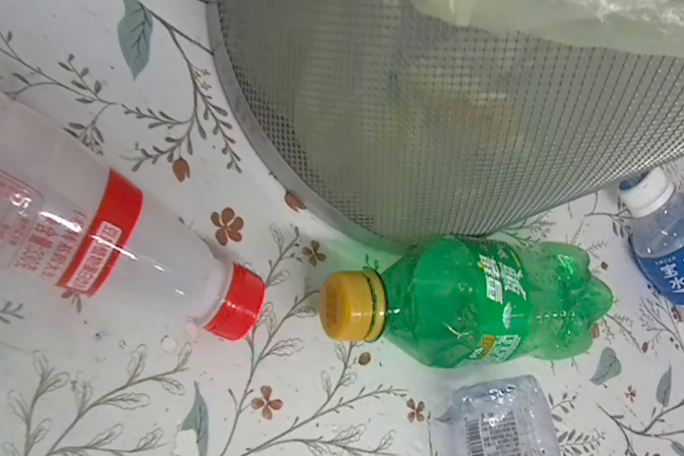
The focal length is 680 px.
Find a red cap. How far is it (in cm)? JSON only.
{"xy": [242, 299], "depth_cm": 28.6}
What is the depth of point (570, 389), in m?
0.420
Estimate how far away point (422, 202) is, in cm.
30.6
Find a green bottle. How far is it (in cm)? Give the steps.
Pixel: (473, 299)
Endpoints: (460, 238), (470, 361)
Size in the image = √((470 - 460)² + (361 - 238)²) = 123 px
Real size ≈ 5.6 cm
Depth = focal length · real size / size in the image = 680 · 5.6 / 123 = 31.0 cm
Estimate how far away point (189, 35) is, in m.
0.325
